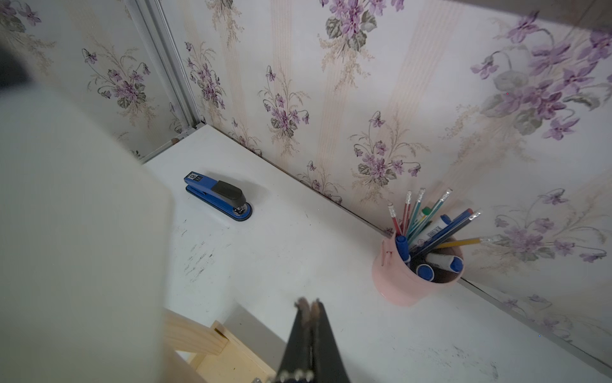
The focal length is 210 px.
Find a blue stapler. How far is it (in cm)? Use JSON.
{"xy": [217, 193], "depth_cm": 40.7}
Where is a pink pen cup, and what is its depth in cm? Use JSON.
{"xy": [402, 288], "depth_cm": 31.0}
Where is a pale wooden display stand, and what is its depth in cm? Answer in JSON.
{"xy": [222, 361], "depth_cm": 30.1}
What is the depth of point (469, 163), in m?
0.294
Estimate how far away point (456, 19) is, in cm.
22.2
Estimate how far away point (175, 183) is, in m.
0.478
